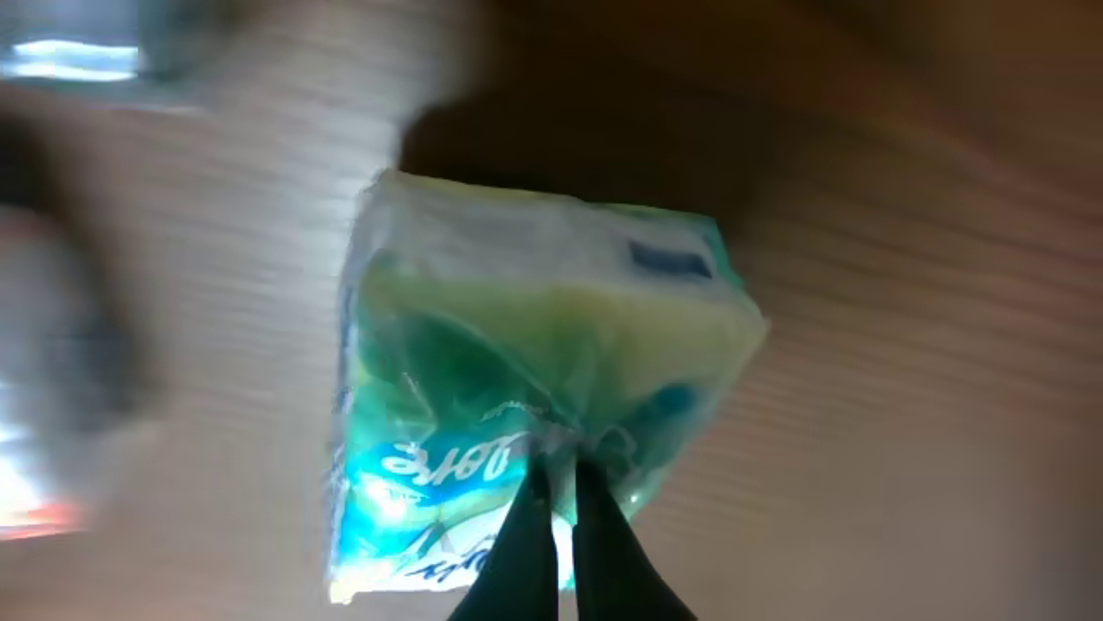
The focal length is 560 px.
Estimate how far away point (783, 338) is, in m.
0.101
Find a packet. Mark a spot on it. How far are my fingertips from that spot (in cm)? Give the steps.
Where the fingertips would meet: at (545, 513), depth ≈ 9.5 cm
Packet: at (554, 325), depth ≈ 8.1 cm
Forward = object depth - fingertip depth = 8.1 - 9.5 = -1.4 cm
Right of the fingertips ≈ 0.1 cm
Down from the fingertips ≈ -3.2 cm
Total distance = √(forward² + right² + down²) = √((-1.4)² + 0.1² + (-3.2)²) = 3.5 cm
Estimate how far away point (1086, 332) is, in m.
0.100
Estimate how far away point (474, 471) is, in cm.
9.1
